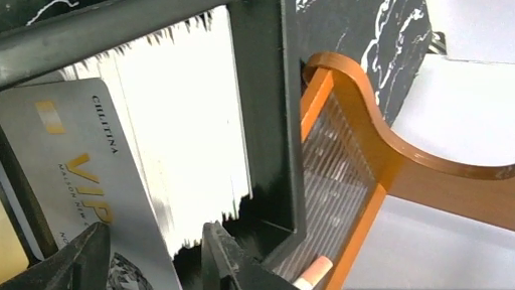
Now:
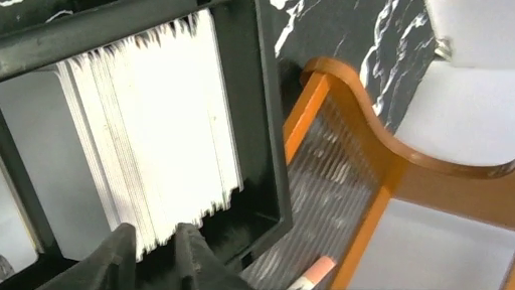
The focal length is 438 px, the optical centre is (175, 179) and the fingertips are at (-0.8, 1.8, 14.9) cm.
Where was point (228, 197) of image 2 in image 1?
[238, 206]
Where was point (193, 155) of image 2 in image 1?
[206, 163]
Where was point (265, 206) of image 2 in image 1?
[274, 214]
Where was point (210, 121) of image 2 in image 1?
[224, 125]
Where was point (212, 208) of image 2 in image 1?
[222, 219]
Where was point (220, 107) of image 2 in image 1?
[234, 109]
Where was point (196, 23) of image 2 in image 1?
[212, 18]
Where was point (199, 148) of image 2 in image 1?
[213, 156]
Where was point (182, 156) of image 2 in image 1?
[195, 165]
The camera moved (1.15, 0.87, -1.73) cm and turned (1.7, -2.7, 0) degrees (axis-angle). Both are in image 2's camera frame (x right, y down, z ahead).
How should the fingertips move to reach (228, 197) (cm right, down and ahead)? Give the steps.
Same point in image 1: (238, 206)
Lens distortion: small
Corrected for the turn = (238, 206) rotated by (-1.7, 2.7, 0) degrees = (259, 219)
Disparity in x = 259 - 228 = 31 px
Pixels from centre = 259 - 175 = 84 px
Depth = (focal length * move right - pixels from centre * move ahead) / disparity = (438 * 1.15 - 84 * (-1.73)) / 31 = (503.7 - (-145.32)) / 31 = 649.02 / 31 = 20.9 cm
Right of the camera = (x - centre x) * depth / focal length = (228 - 175) * 20.9 / 438 = 2.5 cm
Down from the camera = (y - centre y) * depth / focal length = (197 - 179) * 20.9 / 438 = 0.9 cm
Offset = (right, down, depth) - fingertips = (2.5, 0.9, 20.9) - (-0.8, 1.8, 14.9) = (3.3, -0.9, 6.0) cm
Between the fingers? no
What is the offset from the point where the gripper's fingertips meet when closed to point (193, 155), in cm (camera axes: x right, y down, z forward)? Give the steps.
Same point in image 1: (206, 163)
Lens distortion: small
Corrected for the turn = (206, 163) rotated by (-1.7, 2.7, 0) degrees = (227, 176)
Disparity in x = 227 - 193 = 34 px
Pixels from centre = 227 - 175 = 52 px
Depth = (focal length * move right - pixels from centre * move ahead) / disparity = (438 * 1.15 - 52 * (-1.73)) / 34 = (503.7 - (-89.96)) / 34 = 593.66 / 34 = 17.5 cm
Right of the camera = (x - centre x) * depth / focal length = (193 - 175) * 17.5 / 438 = 0.7 cm
Down from the camera = (y - centre y) * depth / focal length = (155 - 179) * 17.5 / 438 = -1.0 cm
Offset = (right, down, depth) - fingertips = (0.7, -1.0, 17.5) - (-0.8, 1.8, 14.9) = (1.5, -2.8, 2.6) cm
Between the fingers? no
